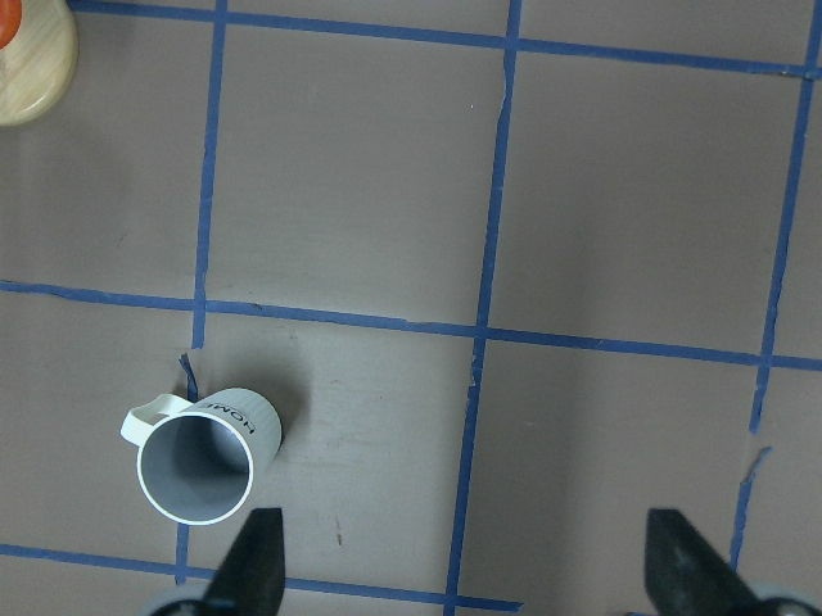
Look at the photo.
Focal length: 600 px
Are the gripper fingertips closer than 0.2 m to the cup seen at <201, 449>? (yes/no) no
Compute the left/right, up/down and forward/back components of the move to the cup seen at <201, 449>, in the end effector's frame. 0.198 m left, 0.101 m down, 0.338 m forward
